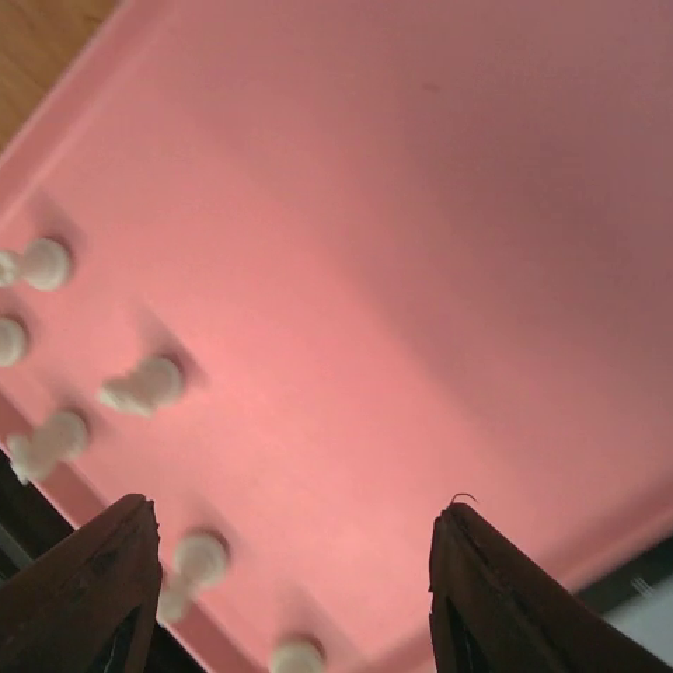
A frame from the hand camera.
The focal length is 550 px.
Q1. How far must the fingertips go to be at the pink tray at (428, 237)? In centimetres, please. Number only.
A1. 10.4

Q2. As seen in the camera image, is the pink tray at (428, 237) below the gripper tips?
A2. No

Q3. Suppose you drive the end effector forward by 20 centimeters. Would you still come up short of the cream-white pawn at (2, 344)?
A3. No

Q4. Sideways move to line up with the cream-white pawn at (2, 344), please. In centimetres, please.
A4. 10.5 to the left

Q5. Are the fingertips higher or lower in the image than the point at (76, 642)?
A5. Higher

